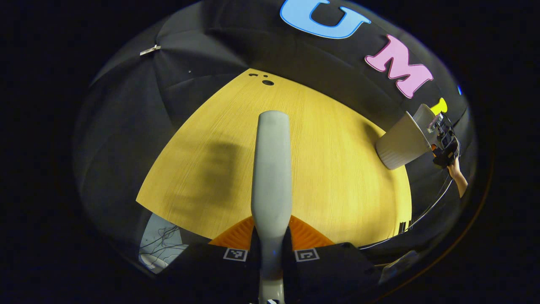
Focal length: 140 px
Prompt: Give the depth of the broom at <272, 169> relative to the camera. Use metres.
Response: Roughly 0.112 m from the viewpoint.

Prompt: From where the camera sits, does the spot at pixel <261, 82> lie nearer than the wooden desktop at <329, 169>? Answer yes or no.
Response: No

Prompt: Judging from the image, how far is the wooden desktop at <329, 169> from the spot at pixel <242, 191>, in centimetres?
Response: Straight line: 22.0 cm.

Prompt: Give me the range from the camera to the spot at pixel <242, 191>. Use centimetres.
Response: I'd estimate 22.5 cm.

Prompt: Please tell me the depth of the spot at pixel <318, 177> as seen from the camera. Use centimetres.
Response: Close to 29.3 cm.

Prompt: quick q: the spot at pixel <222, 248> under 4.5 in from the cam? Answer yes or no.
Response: Yes

